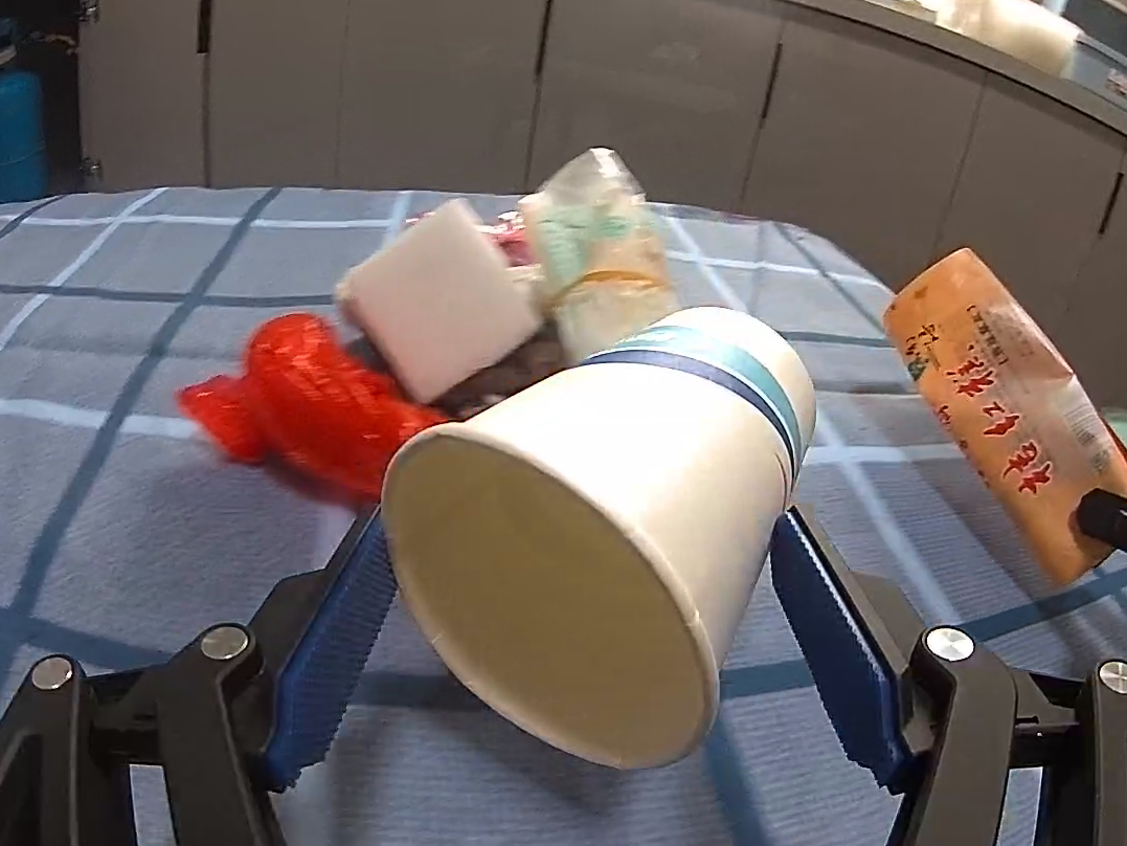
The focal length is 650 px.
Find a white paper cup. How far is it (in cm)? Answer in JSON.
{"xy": [595, 516], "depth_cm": 8.0}
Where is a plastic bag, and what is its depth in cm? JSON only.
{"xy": [590, 223], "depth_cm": 24.0}
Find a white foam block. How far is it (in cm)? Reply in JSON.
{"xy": [438, 299], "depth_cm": 22.4}
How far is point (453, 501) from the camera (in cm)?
9.9
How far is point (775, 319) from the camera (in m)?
0.387
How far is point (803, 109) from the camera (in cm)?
111.5
